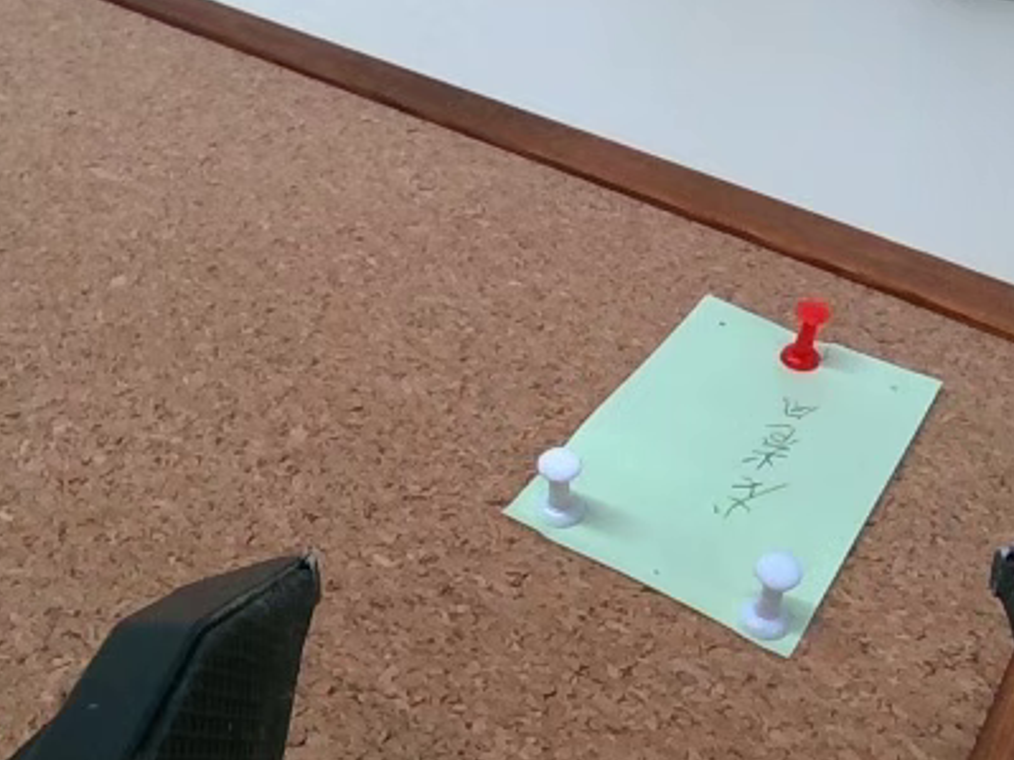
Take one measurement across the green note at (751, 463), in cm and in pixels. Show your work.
Actual size ≈ 5.0 cm
Edge pixels: (612, 394), (865, 520)
Size in the image = √((865 - 612)² + (520 - 394)²) = 283 px
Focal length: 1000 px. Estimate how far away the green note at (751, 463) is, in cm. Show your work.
Depth = focal length × actual size / size in the image = 1000 × 5.0 / 283 = 17.7 cm
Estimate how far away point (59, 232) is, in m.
0.211
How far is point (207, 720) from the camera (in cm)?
7.5
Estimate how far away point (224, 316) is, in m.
0.194
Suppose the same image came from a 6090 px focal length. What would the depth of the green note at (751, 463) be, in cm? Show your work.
Depth = focal length × actual size / size in the image = 6090 × 5.0 / 283 = 107.6 cm
